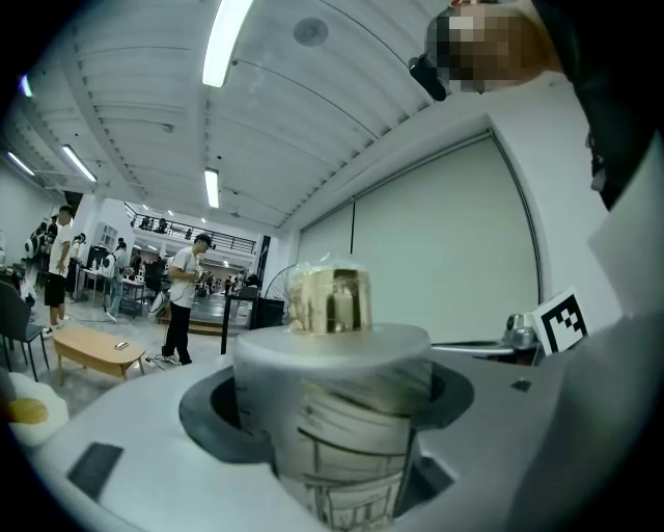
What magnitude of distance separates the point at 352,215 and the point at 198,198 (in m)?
3.633

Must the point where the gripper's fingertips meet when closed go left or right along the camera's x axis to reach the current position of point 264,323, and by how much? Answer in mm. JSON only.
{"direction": "left", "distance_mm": 869}

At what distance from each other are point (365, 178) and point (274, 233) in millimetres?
3431

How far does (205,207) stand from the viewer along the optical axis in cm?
332.3

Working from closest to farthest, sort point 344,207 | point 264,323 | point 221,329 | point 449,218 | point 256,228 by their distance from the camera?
point 449,218 < point 264,323 < point 344,207 < point 221,329 < point 256,228

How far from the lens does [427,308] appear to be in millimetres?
1115

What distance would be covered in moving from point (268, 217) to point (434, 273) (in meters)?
3.902

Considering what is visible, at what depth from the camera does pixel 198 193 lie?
8.835ft

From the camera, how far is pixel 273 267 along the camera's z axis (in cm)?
439.8

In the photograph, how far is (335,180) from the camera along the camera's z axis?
7.057 feet

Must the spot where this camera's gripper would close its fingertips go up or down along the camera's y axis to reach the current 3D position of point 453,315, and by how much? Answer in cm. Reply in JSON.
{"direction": "down", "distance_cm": 31.0}

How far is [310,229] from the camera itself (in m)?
3.246

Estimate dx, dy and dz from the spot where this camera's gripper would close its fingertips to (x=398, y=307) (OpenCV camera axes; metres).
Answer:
(0.615, 0.328, 1.229)

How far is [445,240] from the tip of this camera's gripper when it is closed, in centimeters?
136.1

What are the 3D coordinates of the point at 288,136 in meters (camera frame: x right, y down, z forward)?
(-0.507, -1.568, 1.557)

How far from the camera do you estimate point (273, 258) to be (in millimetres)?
4619

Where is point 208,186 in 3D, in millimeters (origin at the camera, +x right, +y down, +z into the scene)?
(-1938, -1248, 1947)

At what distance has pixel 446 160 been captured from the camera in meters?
1.106

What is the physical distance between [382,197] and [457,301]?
136.6cm

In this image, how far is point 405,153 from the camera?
1.280 meters

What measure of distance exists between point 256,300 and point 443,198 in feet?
7.508

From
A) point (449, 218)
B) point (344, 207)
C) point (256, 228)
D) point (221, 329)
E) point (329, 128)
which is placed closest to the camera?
point (449, 218)

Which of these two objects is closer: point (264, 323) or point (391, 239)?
point (391, 239)

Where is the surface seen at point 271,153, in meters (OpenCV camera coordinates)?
(-0.818, -1.549, 1.816)

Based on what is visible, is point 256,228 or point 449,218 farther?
point 256,228

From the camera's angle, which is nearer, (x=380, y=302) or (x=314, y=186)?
(x=380, y=302)

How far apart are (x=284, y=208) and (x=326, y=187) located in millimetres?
1376
